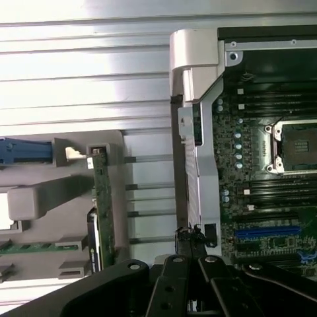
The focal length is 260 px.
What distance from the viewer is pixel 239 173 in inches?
14.02

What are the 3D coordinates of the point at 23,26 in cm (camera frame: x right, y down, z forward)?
(-19.3, -18.9, 38.7)

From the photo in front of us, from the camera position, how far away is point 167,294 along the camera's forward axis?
0.08 metres

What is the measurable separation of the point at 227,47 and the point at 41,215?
22.1cm

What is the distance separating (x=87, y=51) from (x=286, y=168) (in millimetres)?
328

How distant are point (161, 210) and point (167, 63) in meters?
0.21

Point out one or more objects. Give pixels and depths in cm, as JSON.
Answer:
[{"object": "gpu", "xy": [104, 205], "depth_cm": 32.1}]

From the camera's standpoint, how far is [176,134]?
1.178ft

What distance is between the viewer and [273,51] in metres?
0.21

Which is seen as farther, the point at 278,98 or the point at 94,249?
the point at 278,98

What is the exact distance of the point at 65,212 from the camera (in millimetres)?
382

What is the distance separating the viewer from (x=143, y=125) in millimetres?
380

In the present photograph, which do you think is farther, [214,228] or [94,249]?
[94,249]

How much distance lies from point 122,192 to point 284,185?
0.23m

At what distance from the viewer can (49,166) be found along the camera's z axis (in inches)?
14.44

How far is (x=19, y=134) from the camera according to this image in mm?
387

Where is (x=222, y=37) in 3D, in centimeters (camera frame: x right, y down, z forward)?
(5.2, -9.8, 20.6)

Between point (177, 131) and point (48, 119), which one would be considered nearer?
point (177, 131)
